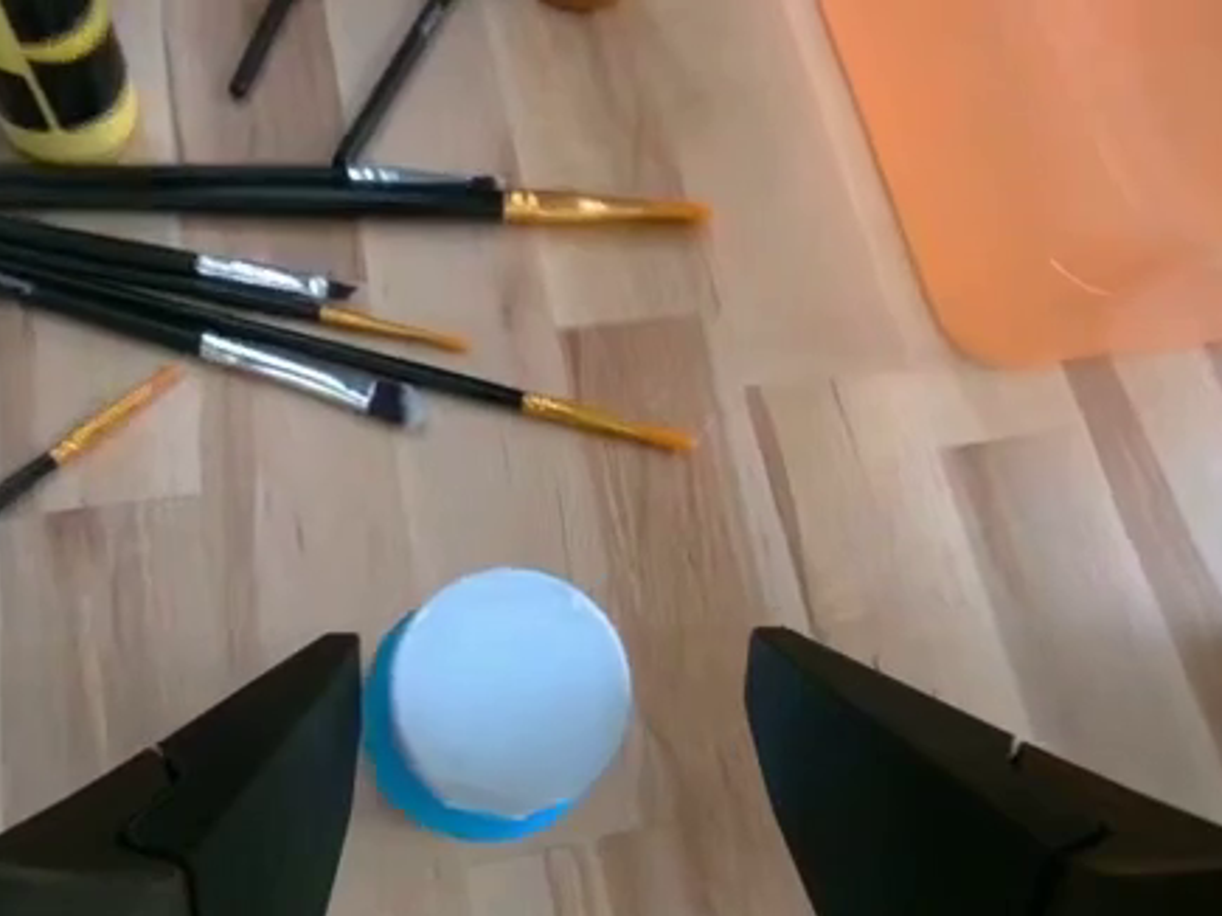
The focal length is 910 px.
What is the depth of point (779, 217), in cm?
24.5
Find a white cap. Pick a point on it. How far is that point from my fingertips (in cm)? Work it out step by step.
Where the fingertips would meet: pixel (574, 661), depth ≈ 10.9 cm
White cap: pixel (507, 661), depth ≈ 10.0 cm
Forward = object depth - fingertip depth = 10.0 - 10.9 = -0.9 cm
Right of the fingertips ≈ -0.8 cm
Down from the fingertips ≈ -0.1 cm
Distance = √(forward² + right² + down²) = √((-0.9)² + (-0.8)² + (-0.1)²) = 1.2 cm
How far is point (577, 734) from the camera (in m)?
0.10
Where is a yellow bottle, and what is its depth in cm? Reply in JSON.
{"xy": [37, 43], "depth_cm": 19.0}
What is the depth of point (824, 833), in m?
0.09
